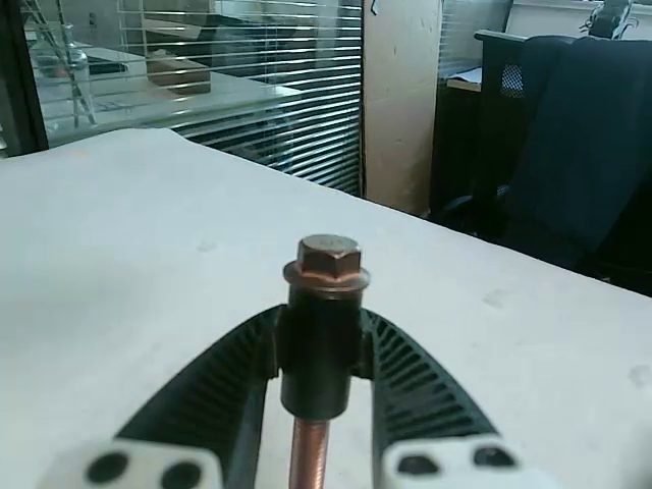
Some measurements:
- camera depth of point (44, 283): 37 cm.
- point (20, 144) camera distance: 66 cm.
- viewer distance to point (436, 262): 43 cm.
- Euclidean distance point (185, 230) to point (20, 144): 38 cm.
- camera-to-point (33, 241) distance: 43 cm.
- straight-line distance point (216, 211) to point (44, 283): 19 cm.
- distance between point (33, 241) and point (436, 262): 38 cm.
- depth reading for point (216, 211): 51 cm.
